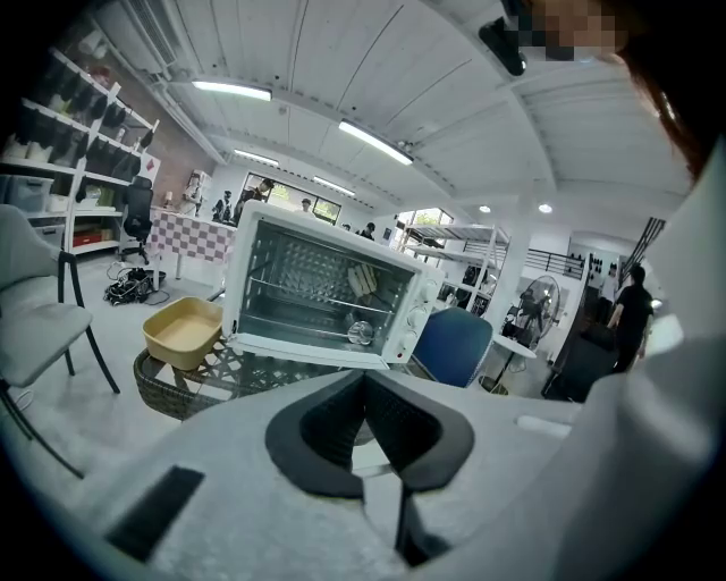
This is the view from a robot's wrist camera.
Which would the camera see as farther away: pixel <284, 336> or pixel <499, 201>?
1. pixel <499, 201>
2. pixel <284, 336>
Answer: 1. pixel <499, 201>
